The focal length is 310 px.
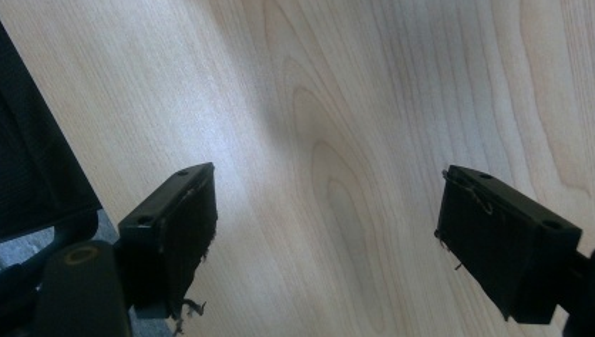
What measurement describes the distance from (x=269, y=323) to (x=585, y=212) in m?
0.192

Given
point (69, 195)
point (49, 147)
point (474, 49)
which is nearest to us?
point (474, 49)

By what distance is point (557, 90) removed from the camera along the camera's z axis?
0.156 metres

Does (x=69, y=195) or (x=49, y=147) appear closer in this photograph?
(x=49, y=147)

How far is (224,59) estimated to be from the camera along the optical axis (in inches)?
6.07

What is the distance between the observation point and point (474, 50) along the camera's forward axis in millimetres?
152

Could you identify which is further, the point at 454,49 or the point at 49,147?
the point at 49,147

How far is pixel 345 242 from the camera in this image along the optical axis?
0.580ft

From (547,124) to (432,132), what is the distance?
0.197 ft

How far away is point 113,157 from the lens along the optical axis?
166 millimetres

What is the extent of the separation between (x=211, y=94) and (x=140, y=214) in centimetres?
10.1

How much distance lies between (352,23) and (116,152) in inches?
5.50

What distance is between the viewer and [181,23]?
0.150 meters

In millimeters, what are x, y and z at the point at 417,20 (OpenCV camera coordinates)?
(58, -72, 149)

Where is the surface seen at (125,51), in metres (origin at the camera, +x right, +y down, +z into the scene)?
(-0.086, -0.058, 0.154)

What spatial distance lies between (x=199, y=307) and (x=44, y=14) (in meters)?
0.176

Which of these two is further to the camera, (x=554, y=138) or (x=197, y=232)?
(x=554, y=138)

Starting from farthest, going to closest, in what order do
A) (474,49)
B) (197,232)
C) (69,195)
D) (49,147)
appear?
(69,195)
(49,147)
(474,49)
(197,232)

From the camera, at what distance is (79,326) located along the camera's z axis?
1.85 inches

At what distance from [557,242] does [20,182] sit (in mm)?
284

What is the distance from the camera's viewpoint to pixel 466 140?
0.163m

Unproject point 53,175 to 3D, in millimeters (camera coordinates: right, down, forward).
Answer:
(-172, 5, 216)

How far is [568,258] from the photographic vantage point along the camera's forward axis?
2.56 inches
